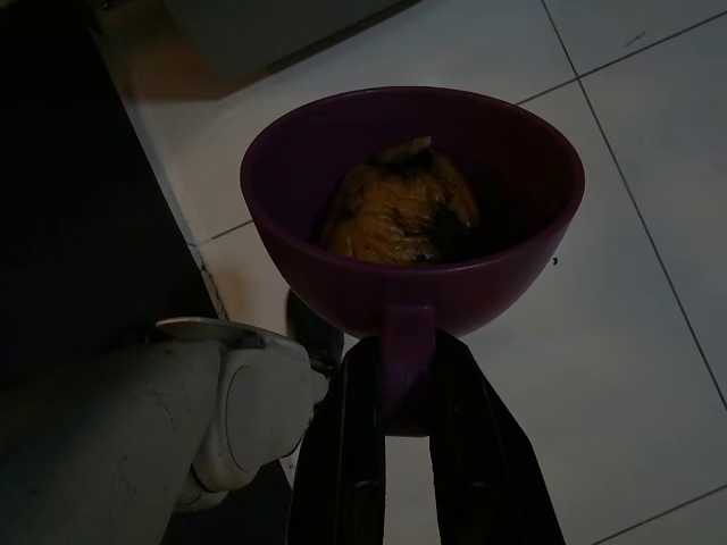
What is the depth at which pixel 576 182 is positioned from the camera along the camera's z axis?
10.9cm

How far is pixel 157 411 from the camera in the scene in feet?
0.590

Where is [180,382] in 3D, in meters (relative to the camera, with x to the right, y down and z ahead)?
(-0.082, 0.053, 0.207)

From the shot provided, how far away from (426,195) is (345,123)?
0.042 m

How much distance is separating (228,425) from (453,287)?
0.626 feet

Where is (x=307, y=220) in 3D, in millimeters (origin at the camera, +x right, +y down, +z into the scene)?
(-18, -16, 157)

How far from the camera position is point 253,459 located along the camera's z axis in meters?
0.267

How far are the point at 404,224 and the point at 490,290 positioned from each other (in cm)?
7.7

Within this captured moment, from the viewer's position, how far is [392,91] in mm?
162

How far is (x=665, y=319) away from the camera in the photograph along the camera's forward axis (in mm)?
599

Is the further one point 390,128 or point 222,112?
point 222,112

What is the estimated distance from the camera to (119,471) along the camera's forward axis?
0.147 meters

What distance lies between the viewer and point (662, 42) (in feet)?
1.889

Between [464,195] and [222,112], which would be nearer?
[464,195]

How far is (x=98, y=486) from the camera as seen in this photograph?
13.8 centimetres

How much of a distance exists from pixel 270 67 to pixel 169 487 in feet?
1.759

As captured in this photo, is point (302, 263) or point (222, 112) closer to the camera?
point (302, 263)

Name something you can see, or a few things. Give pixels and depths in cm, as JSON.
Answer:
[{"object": "purple bowl", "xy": [341, 284], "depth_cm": 10.0}]
